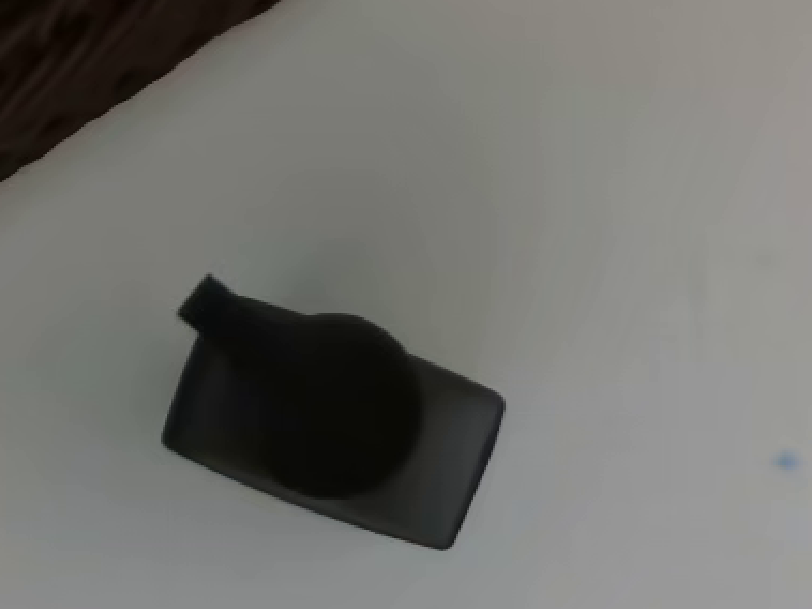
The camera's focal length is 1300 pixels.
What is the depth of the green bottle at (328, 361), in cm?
22.0
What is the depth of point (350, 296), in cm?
33.5
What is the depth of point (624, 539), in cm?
33.3
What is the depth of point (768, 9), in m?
0.328
